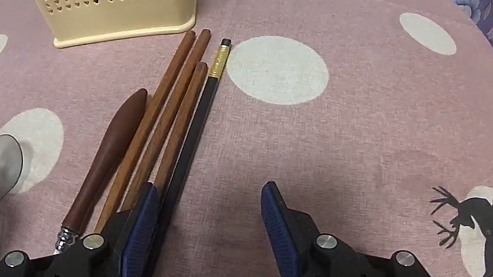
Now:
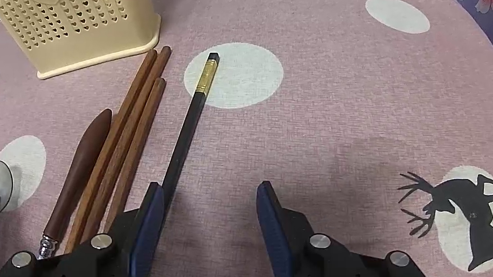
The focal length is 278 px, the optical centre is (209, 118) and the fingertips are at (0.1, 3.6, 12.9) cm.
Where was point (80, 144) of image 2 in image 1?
[111, 124]
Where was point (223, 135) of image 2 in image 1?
[272, 131]
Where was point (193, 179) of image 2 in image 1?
[240, 176]
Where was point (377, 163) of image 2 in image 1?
[414, 175]
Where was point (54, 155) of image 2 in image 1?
[73, 133]
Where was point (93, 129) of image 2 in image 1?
[127, 110]
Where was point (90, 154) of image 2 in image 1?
[122, 137]
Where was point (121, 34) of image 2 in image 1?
[159, 10]
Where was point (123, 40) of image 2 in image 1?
[160, 16]
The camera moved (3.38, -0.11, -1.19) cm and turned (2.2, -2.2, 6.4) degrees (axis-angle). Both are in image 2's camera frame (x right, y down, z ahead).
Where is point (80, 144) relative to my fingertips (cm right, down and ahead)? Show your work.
Match in image 1: (111, 124)
Lens distortion: too large to triangulate
Depth ≈ 16.2 cm
Right of the camera ≈ -8.1 cm
Down from the camera ≈ 1.6 cm
From the fingertips = (right, down, depth) - fingertips = (-8.1, 1.6, 16.2) - (0.1, 3.6, 12.9) = (-8.2, -2.0, 3.3) cm
Would the fingertips close on that exact spot? no
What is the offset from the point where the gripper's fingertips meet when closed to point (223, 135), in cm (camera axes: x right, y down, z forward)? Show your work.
Match in image 1: (272, 131)
Lens distortion: small
Corrected for the turn = (272, 131) rotated by (-2.2, 2.2, -6.4) degrees = (285, 134)
Disparity in x = 285 - 223 = 62 px
Pixels from centre = 285 - 209 = 76 px
Depth = (focal length × move right - pixels from centre × move ahead) / disparity = (278 × 3.38 - 76 × (-1.19)) / 62 = (939.64 - (-90.44)) / 62 = 1030.08 / 62 = 16.6 cm
Right of the camera = (x - centre x) × depth / focal length = (223 - 209) × 16.6 / 278 = 0.8 cm
Down from the camera = (y - centre y) × depth / focal length = (135 - 118) × 16.6 / 278 = 1.0 cm
From the fingertips = (right, down, depth) - fingertips = (0.8, 1.0, 16.6) - (0.1, 3.6, 12.9) = (0.7, -2.6, 3.7) cm
Would the fingertips close on that exact spot? no
